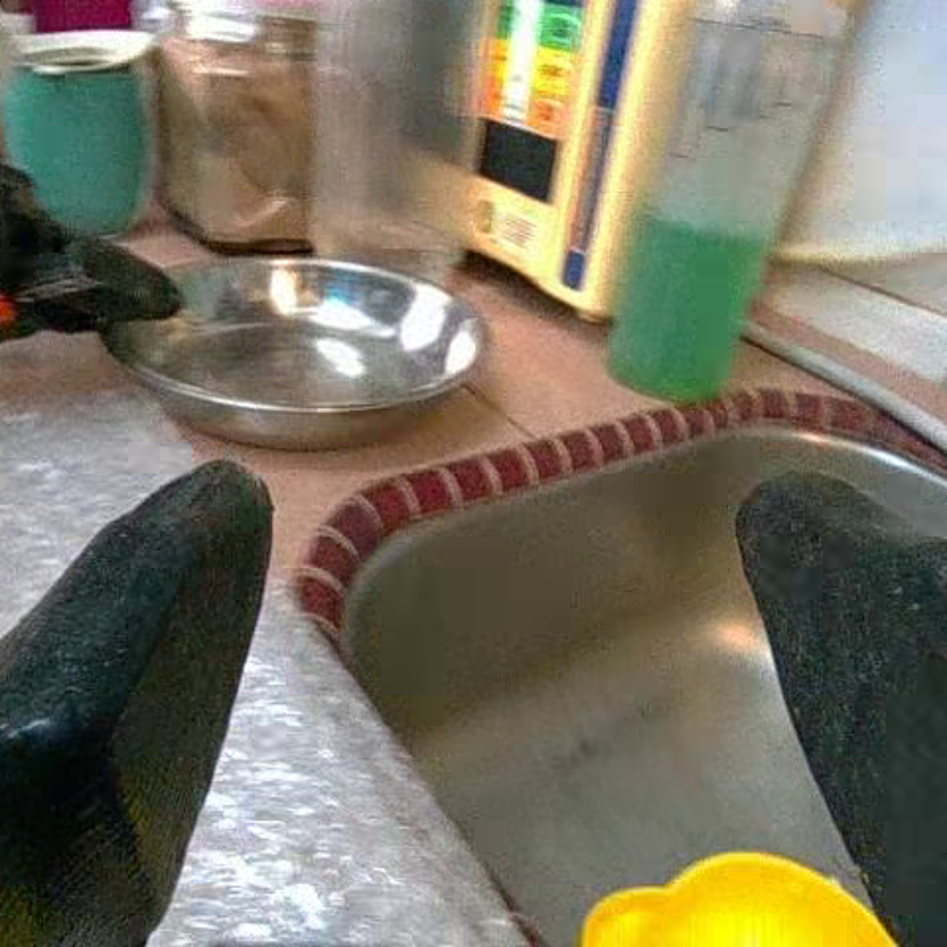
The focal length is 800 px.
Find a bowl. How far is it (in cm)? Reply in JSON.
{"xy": [296, 354], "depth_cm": 36.3}
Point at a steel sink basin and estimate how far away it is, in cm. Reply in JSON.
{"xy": [577, 655], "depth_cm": 39.8}
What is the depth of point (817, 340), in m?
0.474
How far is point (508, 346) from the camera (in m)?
0.418
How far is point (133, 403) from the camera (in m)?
0.298
